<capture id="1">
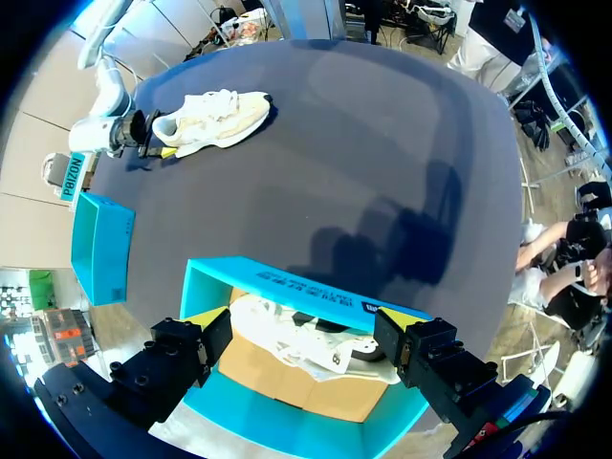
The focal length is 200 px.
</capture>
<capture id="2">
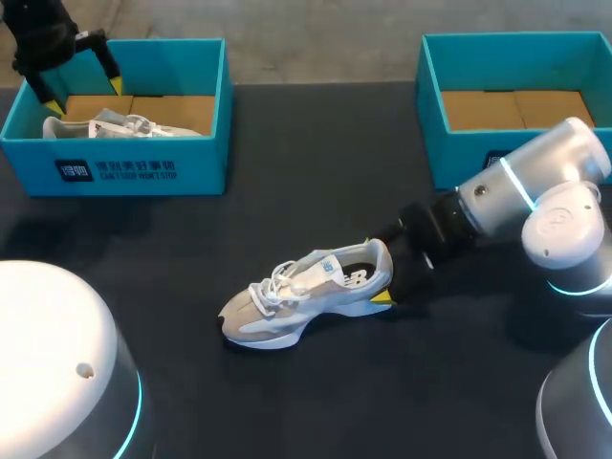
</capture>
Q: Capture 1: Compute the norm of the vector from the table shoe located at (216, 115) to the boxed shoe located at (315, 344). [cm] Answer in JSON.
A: {"result_cm": 43.8}
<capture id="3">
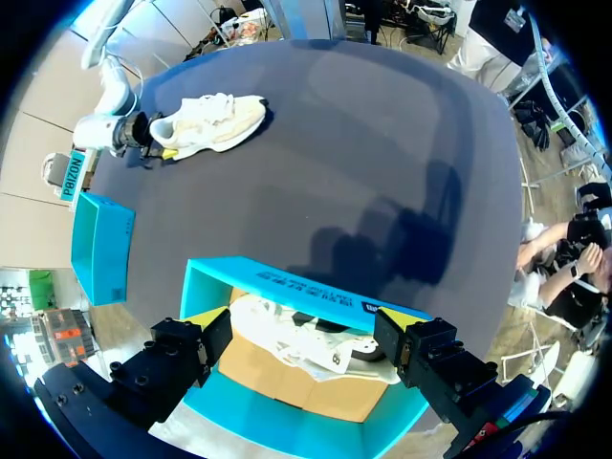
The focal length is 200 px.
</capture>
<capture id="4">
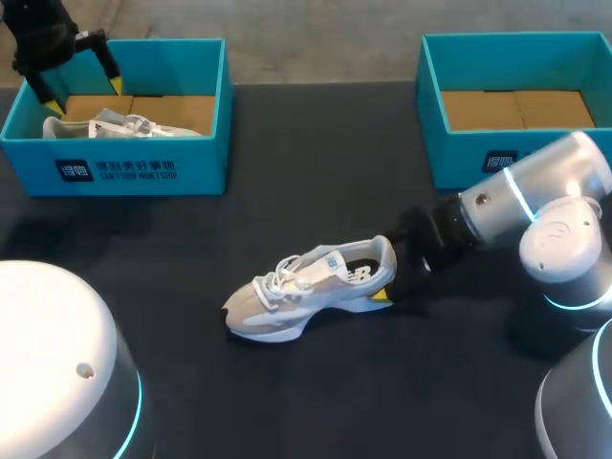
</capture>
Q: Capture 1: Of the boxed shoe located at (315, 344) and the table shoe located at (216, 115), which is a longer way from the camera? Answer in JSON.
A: {"result": "table shoe"}
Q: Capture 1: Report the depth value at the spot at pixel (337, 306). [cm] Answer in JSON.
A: {"result_cm": 23.0}
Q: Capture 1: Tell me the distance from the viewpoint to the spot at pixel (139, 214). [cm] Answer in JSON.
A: {"result_cm": 44.8}
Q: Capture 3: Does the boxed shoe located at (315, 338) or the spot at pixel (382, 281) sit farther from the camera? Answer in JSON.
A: {"result": "spot at pixel (382, 281)"}
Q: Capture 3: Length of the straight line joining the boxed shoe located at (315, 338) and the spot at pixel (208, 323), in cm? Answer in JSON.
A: {"result_cm": 19.5}
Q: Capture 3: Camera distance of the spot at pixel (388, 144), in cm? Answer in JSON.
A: {"result_cm": 33.5}
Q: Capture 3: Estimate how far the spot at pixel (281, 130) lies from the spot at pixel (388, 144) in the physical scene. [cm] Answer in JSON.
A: {"result_cm": 21.4}
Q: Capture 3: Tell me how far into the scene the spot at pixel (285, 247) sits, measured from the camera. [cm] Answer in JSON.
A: {"result_cm": 35.7}
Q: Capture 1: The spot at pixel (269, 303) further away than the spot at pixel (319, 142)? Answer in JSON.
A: {"result": false}
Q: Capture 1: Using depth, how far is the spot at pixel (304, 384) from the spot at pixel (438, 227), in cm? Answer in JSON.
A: {"result_cm": 39.6}
